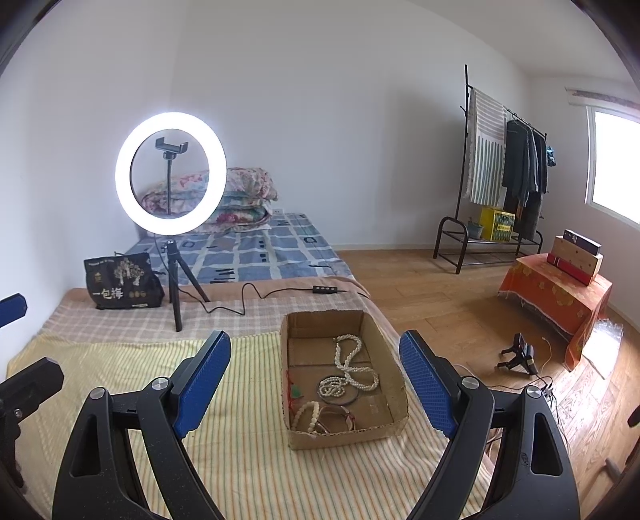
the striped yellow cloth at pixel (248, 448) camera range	26.4 centimeters
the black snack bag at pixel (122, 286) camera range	50.6 centimeters
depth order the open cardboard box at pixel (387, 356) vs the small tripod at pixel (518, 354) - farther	The small tripod
